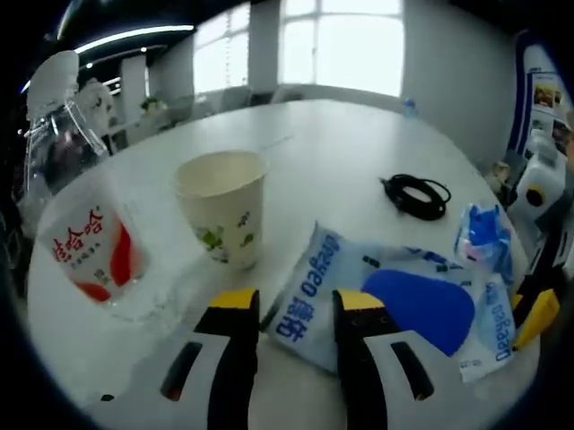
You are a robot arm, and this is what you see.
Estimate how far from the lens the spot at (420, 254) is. 5.8 in or so.
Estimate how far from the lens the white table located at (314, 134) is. 18.6 in or so.
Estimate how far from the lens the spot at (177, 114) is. 81.4 in or so.
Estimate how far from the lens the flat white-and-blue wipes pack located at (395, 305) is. 4.2 in or so.
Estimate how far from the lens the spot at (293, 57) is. 80.8 in or so.
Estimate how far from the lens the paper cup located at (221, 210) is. 4.0 in or so.
